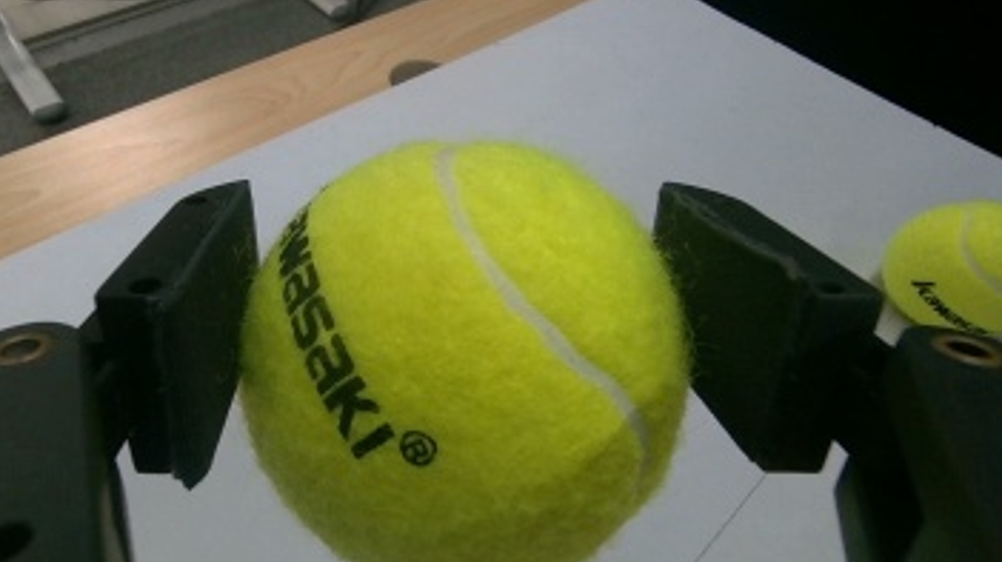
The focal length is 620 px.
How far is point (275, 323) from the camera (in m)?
0.091
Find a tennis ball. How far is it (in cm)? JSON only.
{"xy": [466, 349], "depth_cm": 7.8}
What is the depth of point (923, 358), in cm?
6.9
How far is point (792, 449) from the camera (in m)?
0.083
